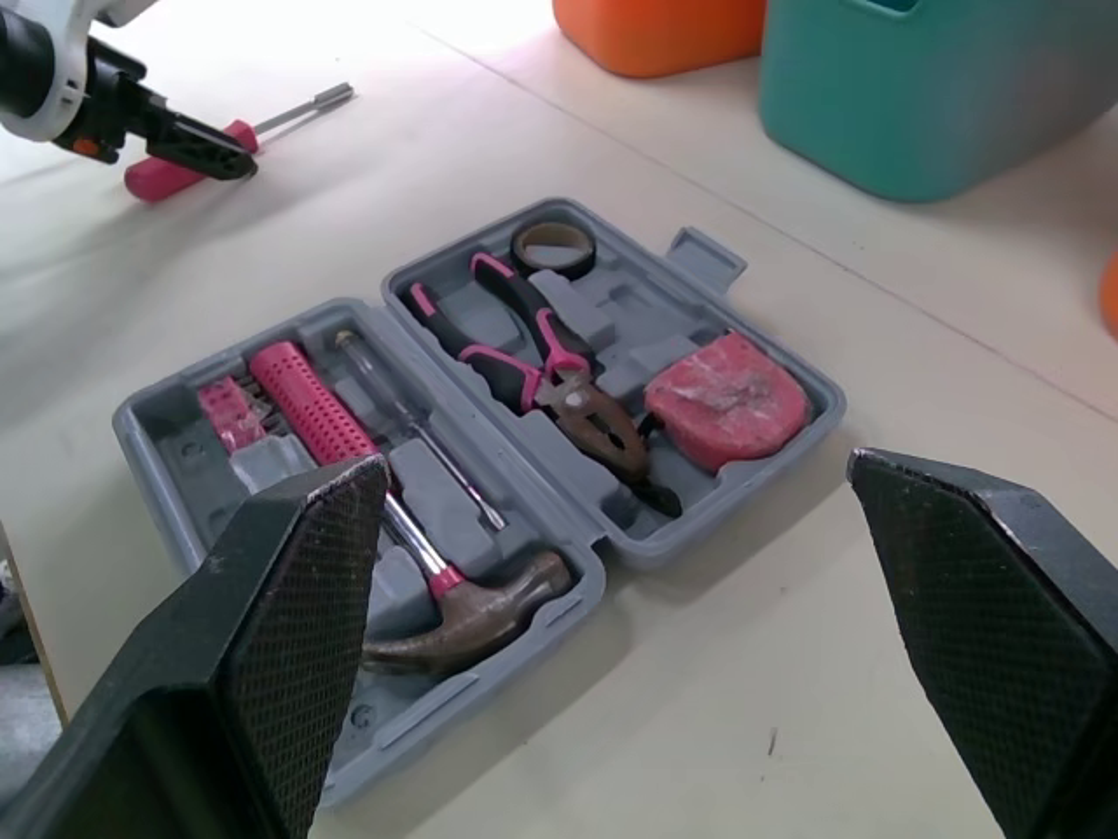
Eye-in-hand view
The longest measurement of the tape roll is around 4.4 cm.
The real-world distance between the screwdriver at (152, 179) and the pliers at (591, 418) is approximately 33.3 cm.
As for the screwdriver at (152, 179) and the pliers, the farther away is the screwdriver.
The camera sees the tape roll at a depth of 36.6 cm.
